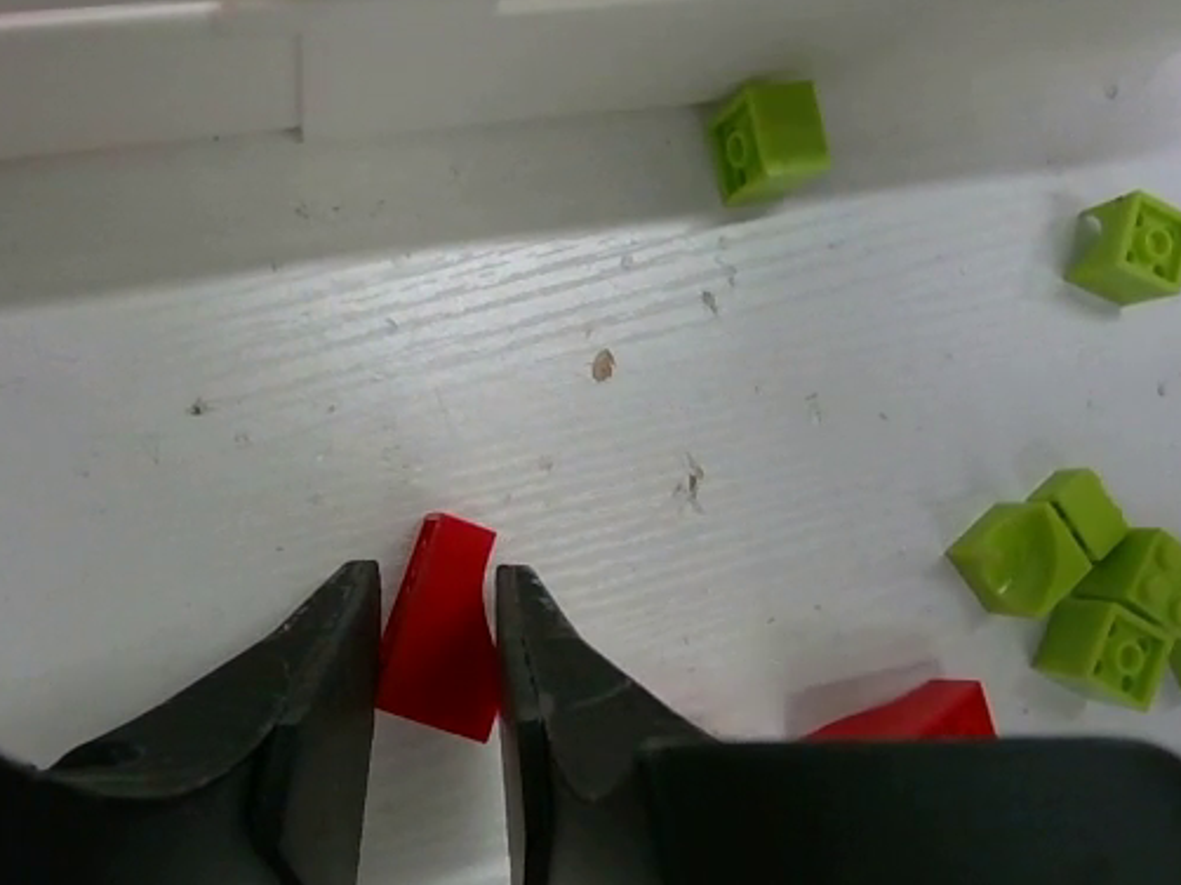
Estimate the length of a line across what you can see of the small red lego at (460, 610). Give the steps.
Physical size ≈ 3.2 cm
Edge pixels: (423, 723), (487, 531)
Size in the image = sqrt((487 - 423)^2 + (723 - 531)^2) = 202 px
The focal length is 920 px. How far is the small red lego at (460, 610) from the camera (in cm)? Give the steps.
Distance from the camera = focal length * physical size / size in the image = 920 * 3.2 / 202 = 14.6 cm
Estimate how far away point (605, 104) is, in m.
0.159
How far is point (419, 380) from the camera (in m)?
0.158
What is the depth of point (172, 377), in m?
0.149
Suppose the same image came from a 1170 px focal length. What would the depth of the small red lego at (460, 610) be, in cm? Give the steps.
Distance from the camera = focal length * physical size / size in the image = 1170 * 3.2 / 202 = 18.5 cm
